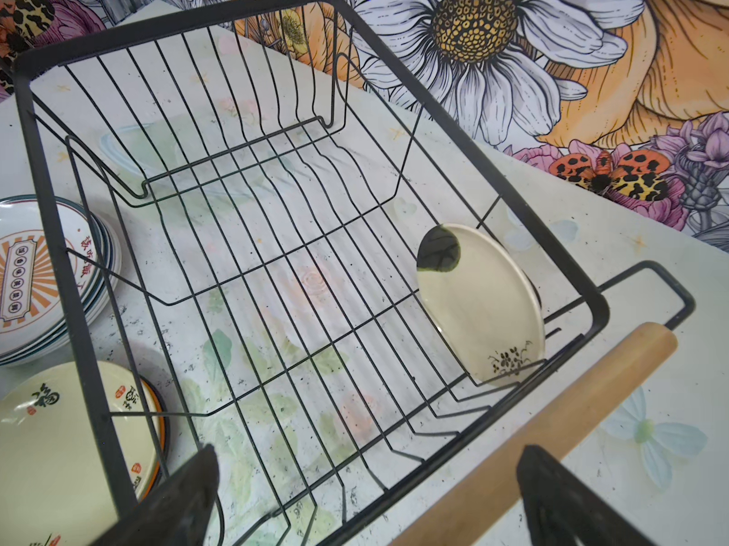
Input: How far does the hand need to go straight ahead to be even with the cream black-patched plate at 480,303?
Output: Roughly 7.3 inches.
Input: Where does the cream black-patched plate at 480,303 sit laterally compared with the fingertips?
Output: 4.2 inches to the right.
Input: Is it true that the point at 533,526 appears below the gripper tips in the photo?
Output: Yes.
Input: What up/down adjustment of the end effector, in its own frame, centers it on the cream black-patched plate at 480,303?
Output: 2.0 inches down.
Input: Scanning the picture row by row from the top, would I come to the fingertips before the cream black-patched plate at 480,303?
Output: No.
